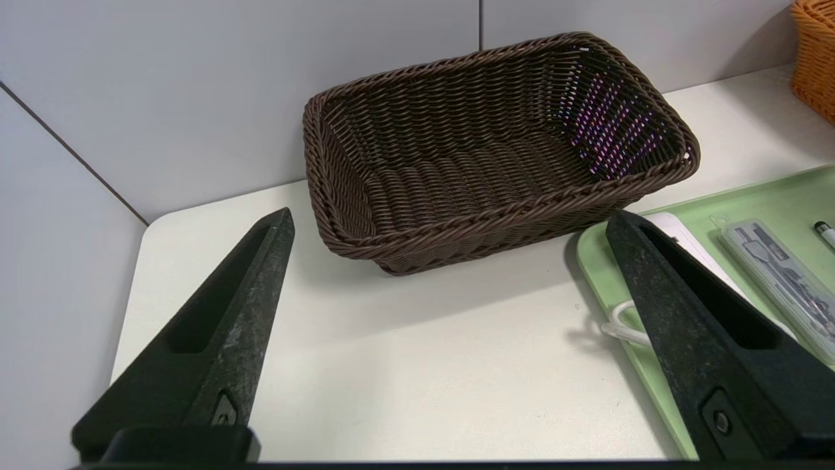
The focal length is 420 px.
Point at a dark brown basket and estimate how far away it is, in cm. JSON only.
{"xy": [483, 151], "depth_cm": 46.3}
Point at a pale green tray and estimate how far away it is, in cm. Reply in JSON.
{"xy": [790, 203], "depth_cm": 38.3}
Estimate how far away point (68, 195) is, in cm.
38.0
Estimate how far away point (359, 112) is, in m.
0.416
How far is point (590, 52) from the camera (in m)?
0.401
